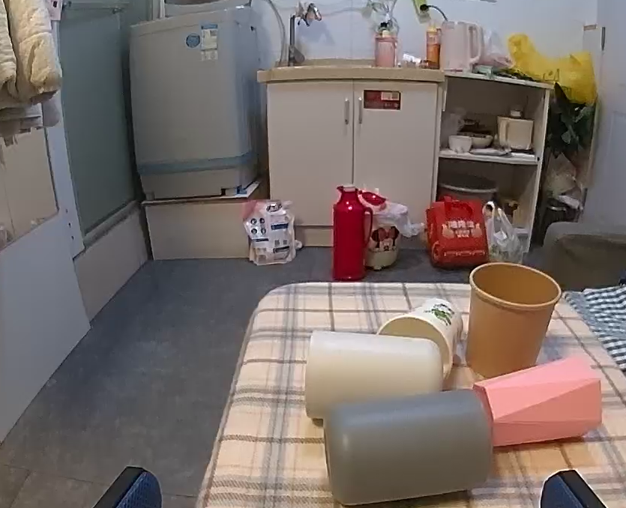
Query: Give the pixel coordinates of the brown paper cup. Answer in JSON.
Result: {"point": [508, 319]}
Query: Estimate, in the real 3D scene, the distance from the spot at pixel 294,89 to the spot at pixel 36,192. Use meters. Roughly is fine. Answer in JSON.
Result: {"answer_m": 1.1}
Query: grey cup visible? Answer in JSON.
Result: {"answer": true}
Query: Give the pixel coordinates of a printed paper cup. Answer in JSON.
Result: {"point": [427, 324]}
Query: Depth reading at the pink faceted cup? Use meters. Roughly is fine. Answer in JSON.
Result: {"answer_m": 0.3}
